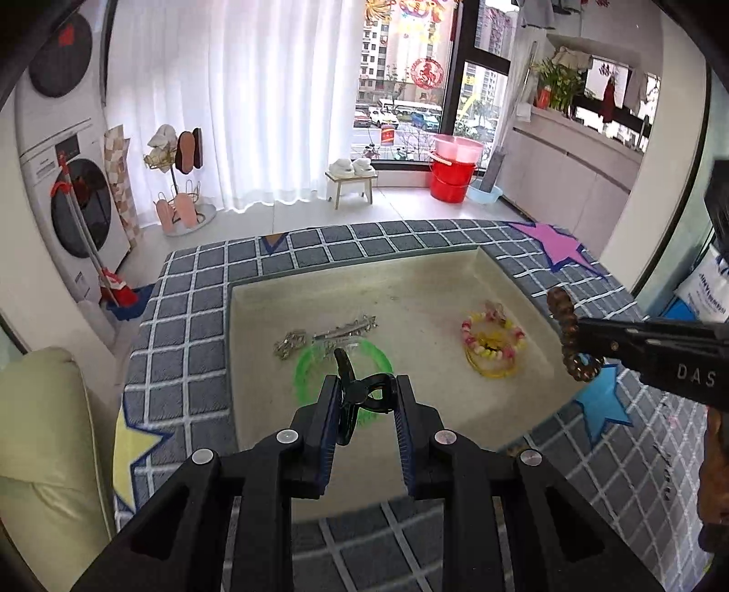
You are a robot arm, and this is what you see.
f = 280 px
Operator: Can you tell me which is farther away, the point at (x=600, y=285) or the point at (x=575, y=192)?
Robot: the point at (x=575, y=192)
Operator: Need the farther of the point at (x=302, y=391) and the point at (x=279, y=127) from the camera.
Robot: I'd go with the point at (x=279, y=127).
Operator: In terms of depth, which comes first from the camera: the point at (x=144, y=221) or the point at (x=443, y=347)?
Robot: Should be the point at (x=443, y=347).
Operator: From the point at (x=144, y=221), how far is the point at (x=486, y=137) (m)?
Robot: 2.59 m
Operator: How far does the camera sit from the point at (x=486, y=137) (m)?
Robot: It's 1.78 m away.
